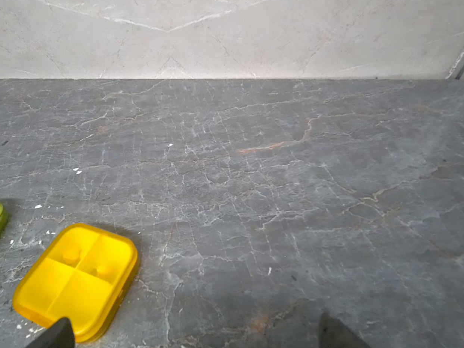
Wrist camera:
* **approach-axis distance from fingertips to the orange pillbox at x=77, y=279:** 6.9 cm
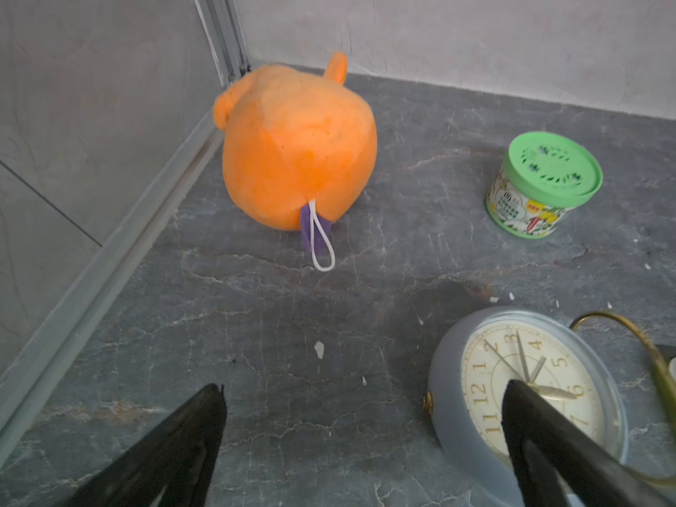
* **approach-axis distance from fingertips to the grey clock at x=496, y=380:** 3.1 cm
